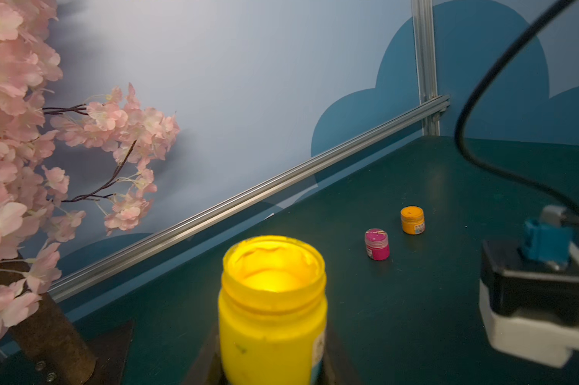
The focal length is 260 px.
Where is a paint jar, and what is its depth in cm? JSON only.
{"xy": [273, 309], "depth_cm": 6.0}
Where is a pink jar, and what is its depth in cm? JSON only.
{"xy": [376, 245], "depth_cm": 38.0}
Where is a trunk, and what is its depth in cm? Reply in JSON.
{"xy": [52, 330], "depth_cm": 32.4}
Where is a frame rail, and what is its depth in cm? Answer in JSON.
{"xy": [223, 206], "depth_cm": 56.1}
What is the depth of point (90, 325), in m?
0.457
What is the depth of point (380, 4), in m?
0.632
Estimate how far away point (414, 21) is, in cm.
67.1
